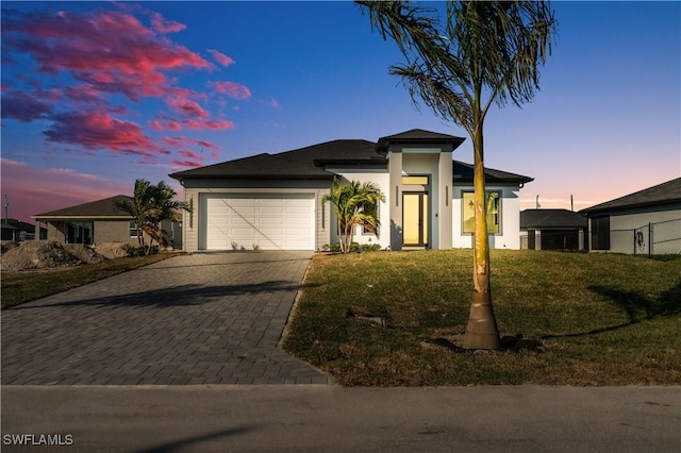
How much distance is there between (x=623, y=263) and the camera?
14.5 metres

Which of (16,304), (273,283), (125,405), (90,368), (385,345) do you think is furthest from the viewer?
(273,283)

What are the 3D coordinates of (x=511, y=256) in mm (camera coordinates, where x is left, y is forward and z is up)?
(-5507, 15086, -978)

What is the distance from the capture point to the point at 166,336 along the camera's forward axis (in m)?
7.43

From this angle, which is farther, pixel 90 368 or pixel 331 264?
pixel 331 264

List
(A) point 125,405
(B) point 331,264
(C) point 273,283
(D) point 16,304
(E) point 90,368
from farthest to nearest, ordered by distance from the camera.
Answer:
1. (B) point 331,264
2. (C) point 273,283
3. (D) point 16,304
4. (E) point 90,368
5. (A) point 125,405

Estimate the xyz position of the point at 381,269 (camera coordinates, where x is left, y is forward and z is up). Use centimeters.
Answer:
(-119, 1354, -125)

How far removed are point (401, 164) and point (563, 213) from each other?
28.8 meters

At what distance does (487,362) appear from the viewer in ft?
19.8

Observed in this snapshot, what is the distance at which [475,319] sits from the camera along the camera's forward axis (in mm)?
6707

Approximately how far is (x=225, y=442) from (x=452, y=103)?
18.8 feet

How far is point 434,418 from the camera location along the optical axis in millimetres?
4316

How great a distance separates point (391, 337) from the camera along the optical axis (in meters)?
7.36

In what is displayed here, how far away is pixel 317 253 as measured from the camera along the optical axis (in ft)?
61.4

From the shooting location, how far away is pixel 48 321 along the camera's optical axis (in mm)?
8508

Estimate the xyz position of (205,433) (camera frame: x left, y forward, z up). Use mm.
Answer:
(1148, 3990, -1765)

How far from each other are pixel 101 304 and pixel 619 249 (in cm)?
2572

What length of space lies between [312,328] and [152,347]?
2508 mm

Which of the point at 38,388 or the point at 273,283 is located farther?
the point at 273,283

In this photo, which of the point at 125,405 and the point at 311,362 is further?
the point at 311,362

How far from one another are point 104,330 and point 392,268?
8.00 metres

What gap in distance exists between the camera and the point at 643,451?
12.1 ft

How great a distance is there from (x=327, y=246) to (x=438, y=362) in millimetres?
13225
